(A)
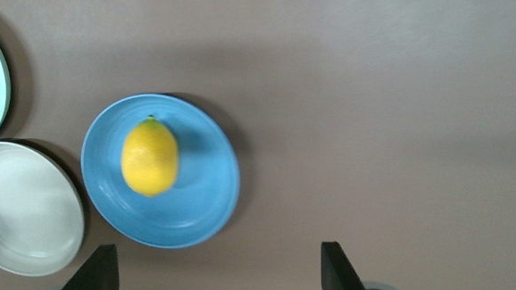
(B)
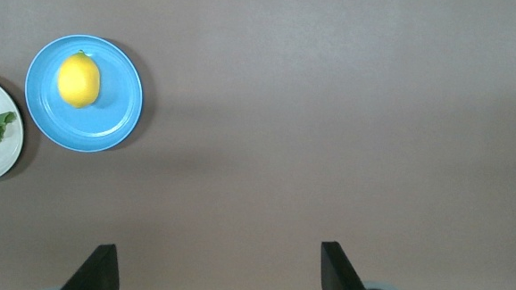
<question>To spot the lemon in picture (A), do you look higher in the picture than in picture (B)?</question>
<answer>no</answer>
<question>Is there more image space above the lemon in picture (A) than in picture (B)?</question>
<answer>yes</answer>
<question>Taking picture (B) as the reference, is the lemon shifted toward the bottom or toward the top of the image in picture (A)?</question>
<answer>toward the bottom</answer>
